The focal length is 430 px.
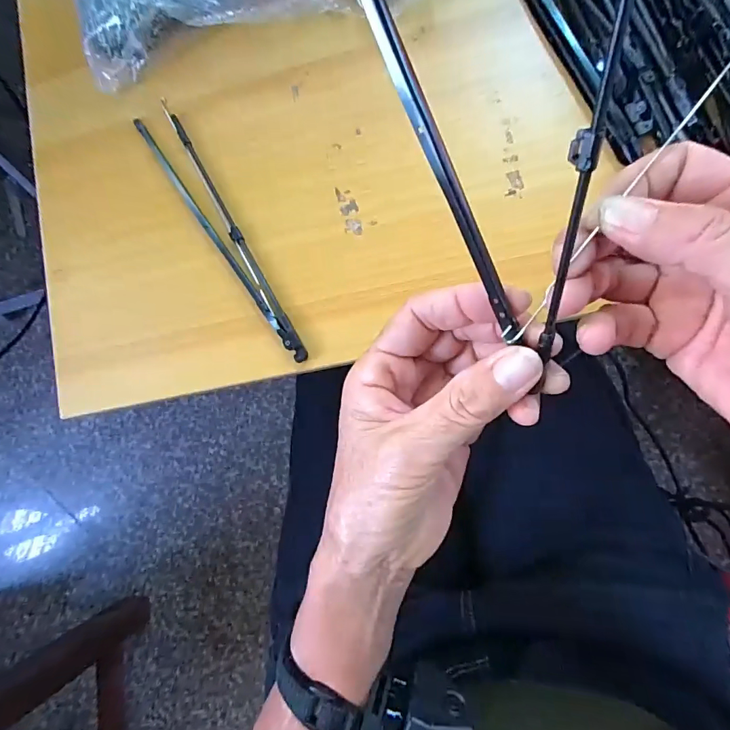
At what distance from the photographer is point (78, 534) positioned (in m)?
0.84

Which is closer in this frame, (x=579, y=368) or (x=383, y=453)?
(x=383, y=453)

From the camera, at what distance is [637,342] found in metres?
0.17

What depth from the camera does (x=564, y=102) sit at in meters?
0.23

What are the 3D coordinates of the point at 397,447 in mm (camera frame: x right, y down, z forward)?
(13, 32, 164)

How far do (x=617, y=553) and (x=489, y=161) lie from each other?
28.8 centimetres

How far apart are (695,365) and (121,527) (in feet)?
3.00

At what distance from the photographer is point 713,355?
0.16 meters

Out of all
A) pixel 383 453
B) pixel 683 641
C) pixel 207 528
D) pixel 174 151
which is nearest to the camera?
pixel 383 453

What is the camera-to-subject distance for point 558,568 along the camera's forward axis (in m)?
0.32

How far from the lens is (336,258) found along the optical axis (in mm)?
242

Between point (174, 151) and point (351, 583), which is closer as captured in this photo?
point (351, 583)

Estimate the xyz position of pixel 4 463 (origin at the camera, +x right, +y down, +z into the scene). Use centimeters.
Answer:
(-72.8, 19.8, 86.1)

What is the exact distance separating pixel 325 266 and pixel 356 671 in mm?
207

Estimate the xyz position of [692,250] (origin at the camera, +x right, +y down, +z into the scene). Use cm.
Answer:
(10.2, -3.5, 13.2)

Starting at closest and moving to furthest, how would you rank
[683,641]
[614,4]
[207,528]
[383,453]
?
[383,453], [614,4], [683,641], [207,528]

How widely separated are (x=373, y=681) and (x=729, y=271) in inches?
9.02

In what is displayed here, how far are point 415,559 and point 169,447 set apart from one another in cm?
74.4

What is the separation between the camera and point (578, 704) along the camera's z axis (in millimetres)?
254

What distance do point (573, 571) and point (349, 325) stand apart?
0.824ft

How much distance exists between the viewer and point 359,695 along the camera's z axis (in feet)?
0.68

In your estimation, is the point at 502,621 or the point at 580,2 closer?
the point at 580,2

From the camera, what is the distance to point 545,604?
12.27 inches
